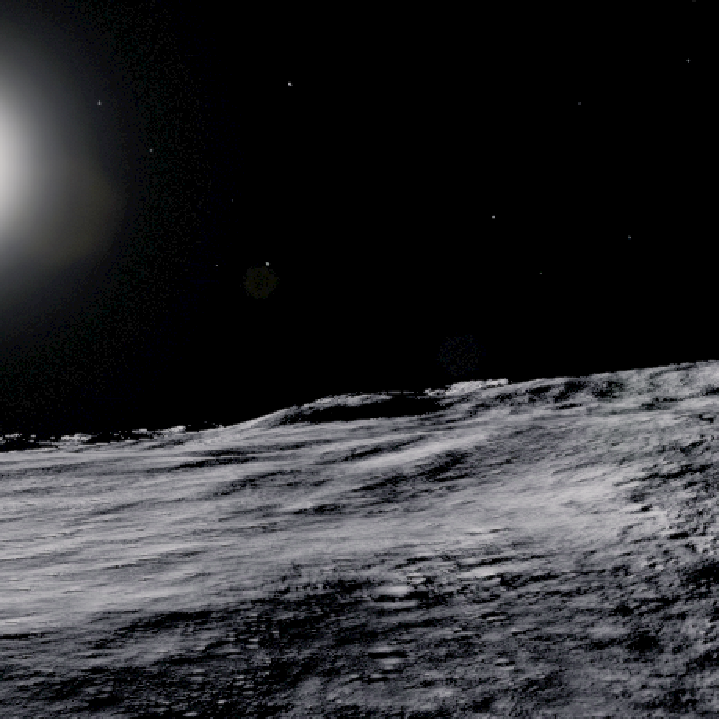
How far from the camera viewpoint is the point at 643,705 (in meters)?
11.0

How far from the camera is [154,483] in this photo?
167ft

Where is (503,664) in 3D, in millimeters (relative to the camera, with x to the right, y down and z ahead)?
(3396, 7237, 12736)

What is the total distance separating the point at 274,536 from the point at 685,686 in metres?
18.2

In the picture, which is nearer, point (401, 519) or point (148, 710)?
point (148, 710)

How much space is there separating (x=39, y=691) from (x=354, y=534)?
16.2m

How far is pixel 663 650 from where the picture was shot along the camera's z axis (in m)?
13.3

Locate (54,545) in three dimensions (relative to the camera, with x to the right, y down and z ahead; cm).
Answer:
(-1525, 927, 2547)

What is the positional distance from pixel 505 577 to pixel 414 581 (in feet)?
10.5

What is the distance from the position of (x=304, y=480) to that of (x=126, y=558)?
25287mm

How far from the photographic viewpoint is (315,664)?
12717 millimetres

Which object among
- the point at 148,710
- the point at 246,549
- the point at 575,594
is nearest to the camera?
the point at 148,710

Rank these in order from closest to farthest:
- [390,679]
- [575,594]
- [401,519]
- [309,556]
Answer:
[390,679], [575,594], [309,556], [401,519]

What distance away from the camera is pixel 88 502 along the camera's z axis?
4207 centimetres

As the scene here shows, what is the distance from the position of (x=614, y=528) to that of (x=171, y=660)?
19.7 m

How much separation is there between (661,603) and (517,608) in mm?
4243

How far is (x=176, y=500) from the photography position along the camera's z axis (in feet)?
129

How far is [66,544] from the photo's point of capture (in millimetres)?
25799

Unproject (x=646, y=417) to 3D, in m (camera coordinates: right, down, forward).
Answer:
(36.57, 7.38, 66.19)

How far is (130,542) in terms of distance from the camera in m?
25.6

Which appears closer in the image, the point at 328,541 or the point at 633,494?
the point at 328,541

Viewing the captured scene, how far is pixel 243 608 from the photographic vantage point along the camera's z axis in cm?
1622

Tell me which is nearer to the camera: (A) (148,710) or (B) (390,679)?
(A) (148,710)
